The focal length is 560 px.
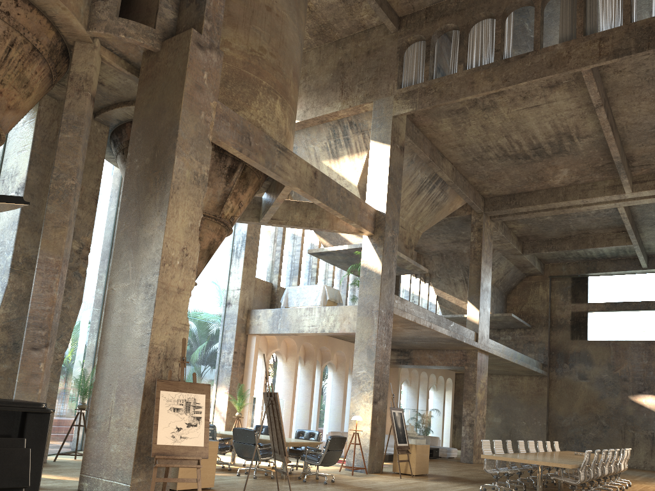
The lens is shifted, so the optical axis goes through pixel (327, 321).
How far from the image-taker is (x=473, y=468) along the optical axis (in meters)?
17.0

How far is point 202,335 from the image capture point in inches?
2260

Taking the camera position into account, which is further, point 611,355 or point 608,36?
point 611,355

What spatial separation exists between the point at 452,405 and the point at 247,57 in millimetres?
21242

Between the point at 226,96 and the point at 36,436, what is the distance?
33.8ft

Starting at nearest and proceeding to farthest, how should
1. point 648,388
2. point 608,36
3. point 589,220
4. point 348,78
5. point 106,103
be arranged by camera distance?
point 106,103
point 608,36
point 348,78
point 589,220
point 648,388

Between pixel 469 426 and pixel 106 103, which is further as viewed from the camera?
pixel 469 426

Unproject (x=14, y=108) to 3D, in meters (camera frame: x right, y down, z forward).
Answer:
(-4.50, -3.07, 8.09)

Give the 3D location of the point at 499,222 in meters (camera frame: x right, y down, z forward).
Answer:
(6.77, -3.88, 22.08)

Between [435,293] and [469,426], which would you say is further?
[435,293]

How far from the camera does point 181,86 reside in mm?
7810

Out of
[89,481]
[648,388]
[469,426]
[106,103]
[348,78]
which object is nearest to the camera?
[89,481]

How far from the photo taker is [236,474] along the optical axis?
10420 millimetres

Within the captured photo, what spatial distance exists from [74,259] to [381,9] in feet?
31.3

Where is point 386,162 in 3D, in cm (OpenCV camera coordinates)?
(147, -396, 1401)

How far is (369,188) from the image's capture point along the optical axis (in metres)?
14.2

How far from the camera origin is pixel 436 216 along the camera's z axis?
19749 mm

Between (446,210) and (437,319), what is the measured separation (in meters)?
5.05

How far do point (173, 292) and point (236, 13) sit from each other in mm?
6035

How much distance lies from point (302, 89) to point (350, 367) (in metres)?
9.81

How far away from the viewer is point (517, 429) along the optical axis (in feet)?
88.7

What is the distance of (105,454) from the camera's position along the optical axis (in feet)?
24.0

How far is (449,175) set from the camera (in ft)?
57.7
